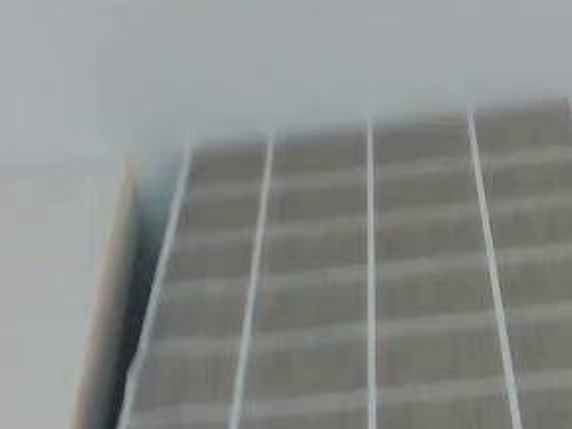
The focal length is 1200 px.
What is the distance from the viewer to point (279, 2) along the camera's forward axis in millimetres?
582

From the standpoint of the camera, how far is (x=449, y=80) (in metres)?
0.598

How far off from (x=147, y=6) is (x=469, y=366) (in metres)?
0.252

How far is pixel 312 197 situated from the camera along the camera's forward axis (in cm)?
57.3

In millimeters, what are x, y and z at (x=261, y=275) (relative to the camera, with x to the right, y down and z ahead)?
(-11, 26, 521)

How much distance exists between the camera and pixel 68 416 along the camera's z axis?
0.454 meters

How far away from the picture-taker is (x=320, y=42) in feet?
1.940

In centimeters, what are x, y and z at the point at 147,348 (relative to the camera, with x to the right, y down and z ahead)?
(-5.6, 5.5, 48.9)

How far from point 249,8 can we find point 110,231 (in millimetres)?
125

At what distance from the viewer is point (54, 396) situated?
1.527 ft

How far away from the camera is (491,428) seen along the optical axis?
0.402 metres

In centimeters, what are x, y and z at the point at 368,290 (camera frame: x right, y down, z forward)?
(3.4, 3.1, 49.3)

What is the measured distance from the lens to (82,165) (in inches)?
25.08

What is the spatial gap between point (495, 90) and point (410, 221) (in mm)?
104

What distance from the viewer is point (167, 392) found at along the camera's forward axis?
1.505ft

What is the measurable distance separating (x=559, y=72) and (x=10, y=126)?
0.900 feet

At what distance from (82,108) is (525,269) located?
247mm

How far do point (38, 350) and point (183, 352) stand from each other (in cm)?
6.3
